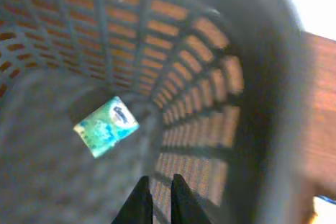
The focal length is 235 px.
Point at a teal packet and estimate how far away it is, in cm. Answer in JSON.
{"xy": [106, 127], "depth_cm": 31.1}
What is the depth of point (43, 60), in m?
0.323
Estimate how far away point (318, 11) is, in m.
0.422
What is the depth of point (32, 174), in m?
0.309
